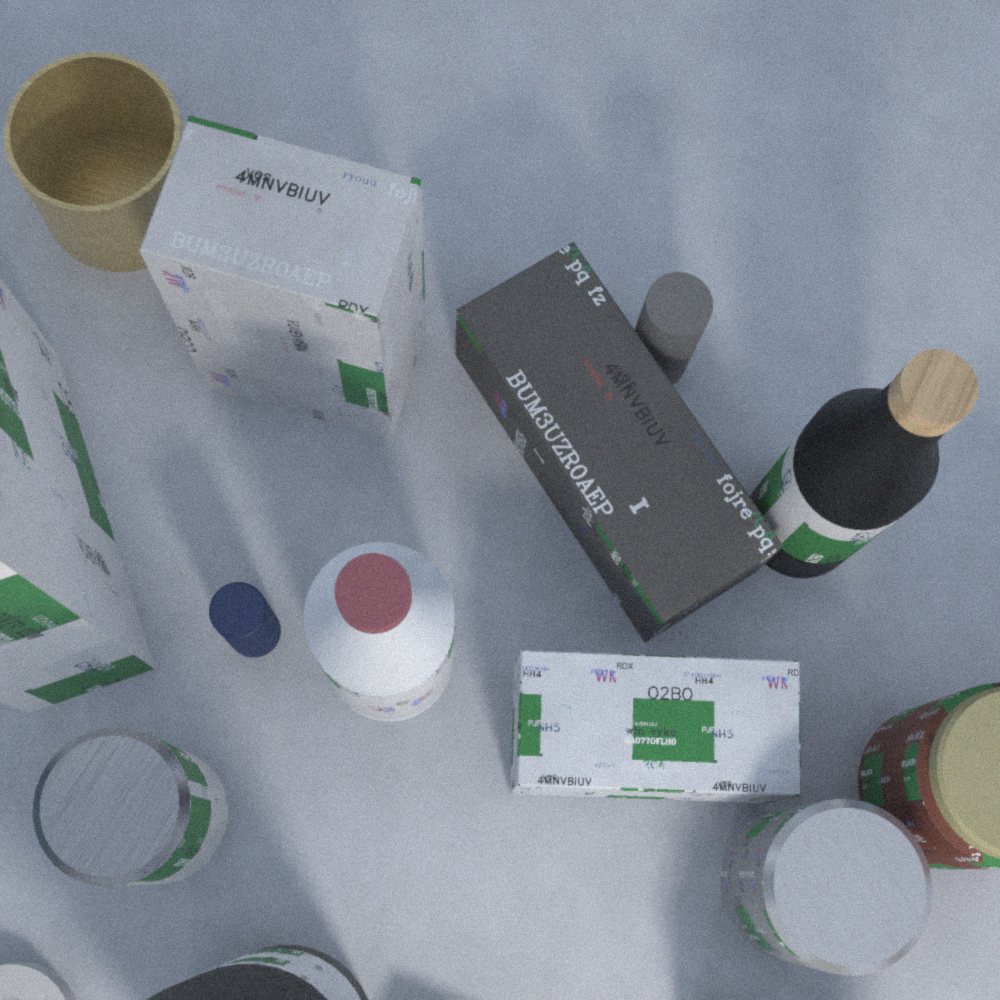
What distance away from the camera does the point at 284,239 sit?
0.626 metres

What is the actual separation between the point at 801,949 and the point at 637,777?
0.103 meters

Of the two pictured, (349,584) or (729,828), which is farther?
(729,828)

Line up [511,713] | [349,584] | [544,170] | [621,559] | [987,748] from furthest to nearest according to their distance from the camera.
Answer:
[544,170]
[511,713]
[621,559]
[987,748]
[349,584]

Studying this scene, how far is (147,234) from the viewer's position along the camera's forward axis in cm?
62.4

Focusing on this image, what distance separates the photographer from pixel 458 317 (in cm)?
74.9

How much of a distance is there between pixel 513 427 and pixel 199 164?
222 millimetres

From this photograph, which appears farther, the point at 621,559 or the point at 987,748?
the point at 621,559

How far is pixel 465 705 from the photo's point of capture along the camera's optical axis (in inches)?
30.13

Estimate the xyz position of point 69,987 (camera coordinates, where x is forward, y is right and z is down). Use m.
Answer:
(0.725, -0.208, 0.236)

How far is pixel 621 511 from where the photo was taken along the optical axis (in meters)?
0.721

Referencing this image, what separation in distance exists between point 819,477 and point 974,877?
0.245 metres

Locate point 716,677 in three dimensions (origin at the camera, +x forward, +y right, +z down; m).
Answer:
(0.695, 0.100, 0.082)

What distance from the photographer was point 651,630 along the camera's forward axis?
2.441 feet

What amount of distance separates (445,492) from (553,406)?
0.091 metres

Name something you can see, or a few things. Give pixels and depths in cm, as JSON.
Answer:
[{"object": "can", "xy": [828, 886], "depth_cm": 64.3}]

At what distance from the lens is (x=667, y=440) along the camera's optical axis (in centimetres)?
73.0

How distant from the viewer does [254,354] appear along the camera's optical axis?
28.29 inches
